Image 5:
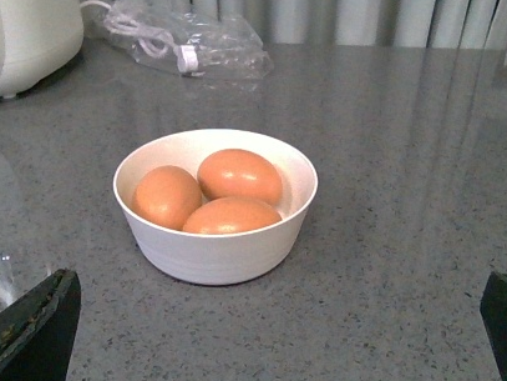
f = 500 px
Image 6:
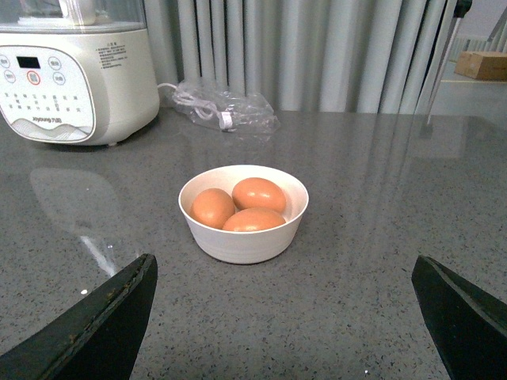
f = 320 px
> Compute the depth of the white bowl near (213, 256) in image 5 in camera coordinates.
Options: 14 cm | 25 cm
25 cm
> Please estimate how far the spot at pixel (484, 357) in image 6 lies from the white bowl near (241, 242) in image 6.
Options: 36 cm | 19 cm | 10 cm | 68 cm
19 cm
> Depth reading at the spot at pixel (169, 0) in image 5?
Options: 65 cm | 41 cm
65 cm
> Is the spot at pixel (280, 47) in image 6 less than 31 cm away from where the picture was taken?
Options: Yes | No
No
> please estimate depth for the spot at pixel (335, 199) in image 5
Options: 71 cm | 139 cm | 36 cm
36 cm
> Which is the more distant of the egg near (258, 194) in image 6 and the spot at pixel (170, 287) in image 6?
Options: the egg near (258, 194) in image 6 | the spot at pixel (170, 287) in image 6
the egg near (258, 194) in image 6
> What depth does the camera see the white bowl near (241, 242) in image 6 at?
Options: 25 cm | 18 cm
25 cm
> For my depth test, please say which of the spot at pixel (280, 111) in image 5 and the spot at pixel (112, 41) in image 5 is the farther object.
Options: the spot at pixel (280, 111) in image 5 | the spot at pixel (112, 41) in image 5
the spot at pixel (112, 41) in image 5
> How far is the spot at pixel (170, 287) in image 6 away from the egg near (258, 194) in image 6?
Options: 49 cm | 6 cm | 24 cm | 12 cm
12 cm
